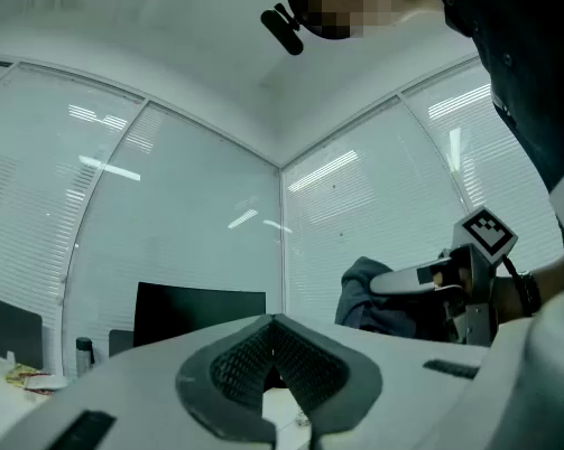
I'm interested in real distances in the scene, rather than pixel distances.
The straight-line distance between the point at [242, 113] and the point at [371, 114] is 4.0 feet.
The straight-line distance between the point at [269, 148] and the point at [379, 186] is 3.8 feet.
The straight-line distance between the point at [316, 181] and the point at [163, 231] is 3.7 feet.
The camera sees the point at [163, 231] at a depth of 2.5 feet.
Comparing the point at [316, 181] and the point at [379, 186], the more distant object is the point at [316, 181].
Seen from the camera, the point at [242, 113] lies at a depth of 5.2 feet.
